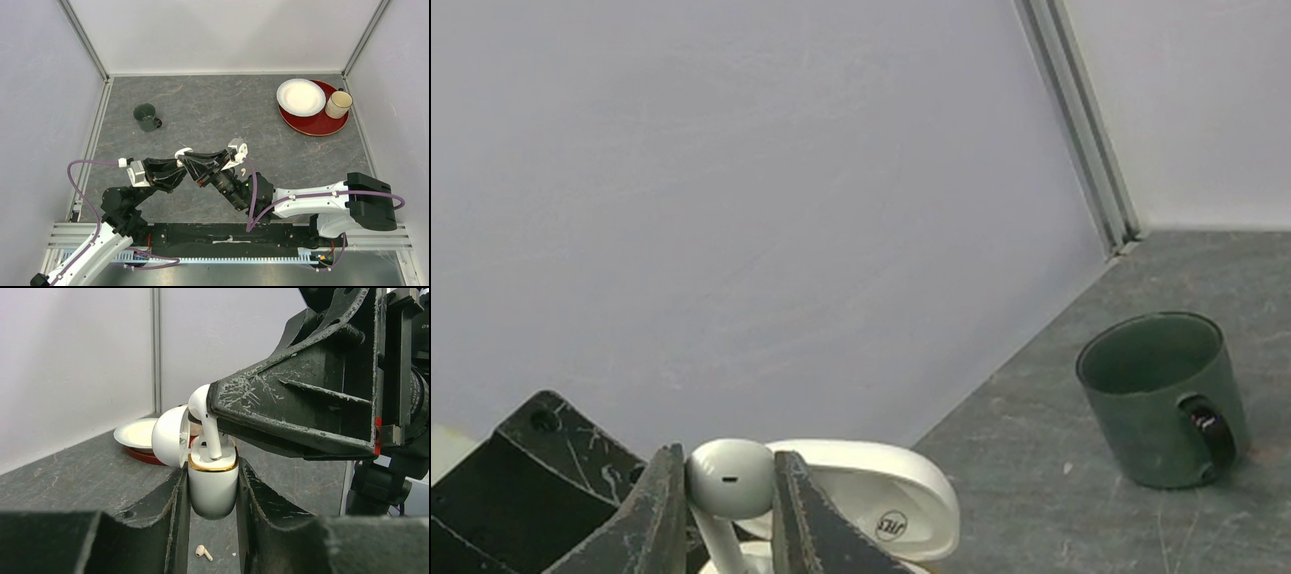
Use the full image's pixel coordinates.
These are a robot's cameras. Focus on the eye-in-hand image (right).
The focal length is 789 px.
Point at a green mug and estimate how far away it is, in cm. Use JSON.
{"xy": [1155, 400], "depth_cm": 47.7}
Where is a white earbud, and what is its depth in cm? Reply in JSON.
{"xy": [731, 472], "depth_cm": 14.2}
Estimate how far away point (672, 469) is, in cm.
13.3
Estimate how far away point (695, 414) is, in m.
0.695
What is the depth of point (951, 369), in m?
0.817
